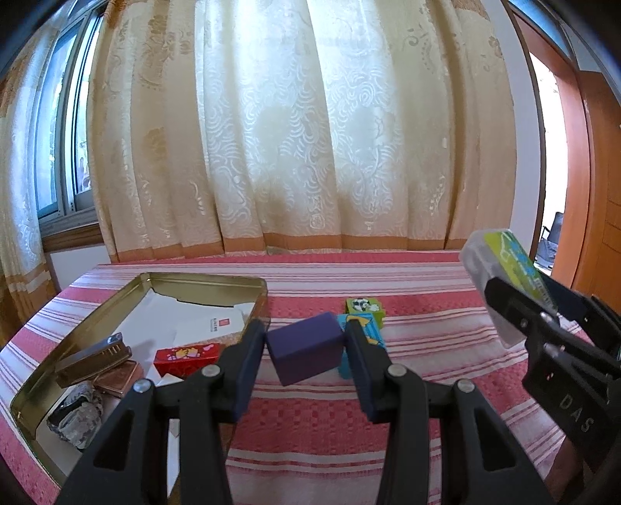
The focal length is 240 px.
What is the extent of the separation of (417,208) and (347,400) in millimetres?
437

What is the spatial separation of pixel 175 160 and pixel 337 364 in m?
0.460

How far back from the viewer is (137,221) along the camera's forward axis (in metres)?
0.436

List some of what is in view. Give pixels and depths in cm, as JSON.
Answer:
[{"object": "open gold metal tin", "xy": [202, 280], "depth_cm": 29.3}, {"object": "red-striped counter", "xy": [427, 319], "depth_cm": 27.5}, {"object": "purple rectangular foam block", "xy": [305, 349], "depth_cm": 10.8}]

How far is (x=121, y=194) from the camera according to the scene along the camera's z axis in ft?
1.310

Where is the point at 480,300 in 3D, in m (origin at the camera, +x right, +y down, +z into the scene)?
(0.283, 0.056, 0.300)

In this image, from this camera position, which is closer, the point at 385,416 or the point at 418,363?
the point at 385,416

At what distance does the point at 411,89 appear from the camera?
13.96 inches

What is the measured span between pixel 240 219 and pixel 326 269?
0.639 feet

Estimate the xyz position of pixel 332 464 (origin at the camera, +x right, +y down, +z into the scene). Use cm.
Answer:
(2.0, 14.0, 12.3)

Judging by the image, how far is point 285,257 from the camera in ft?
1.553

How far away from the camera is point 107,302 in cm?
21.8

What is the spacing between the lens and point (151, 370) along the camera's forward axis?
18.8 centimetres

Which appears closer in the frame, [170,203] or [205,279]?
[205,279]

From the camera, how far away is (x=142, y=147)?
362 mm

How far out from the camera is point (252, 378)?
8.8 centimetres

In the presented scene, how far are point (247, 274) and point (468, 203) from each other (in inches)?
20.33

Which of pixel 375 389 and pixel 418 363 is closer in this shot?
pixel 375 389
